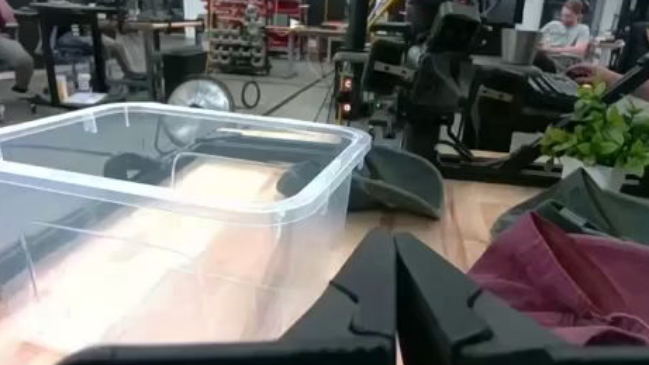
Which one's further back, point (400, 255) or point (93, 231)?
point (93, 231)

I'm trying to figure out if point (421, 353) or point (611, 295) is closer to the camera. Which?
point (421, 353)

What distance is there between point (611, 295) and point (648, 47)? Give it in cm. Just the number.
382.3

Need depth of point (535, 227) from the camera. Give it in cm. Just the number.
40.3

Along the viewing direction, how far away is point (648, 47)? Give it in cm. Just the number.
324.8

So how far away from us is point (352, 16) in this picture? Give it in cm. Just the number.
105.7

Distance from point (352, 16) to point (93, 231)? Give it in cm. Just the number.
91.8

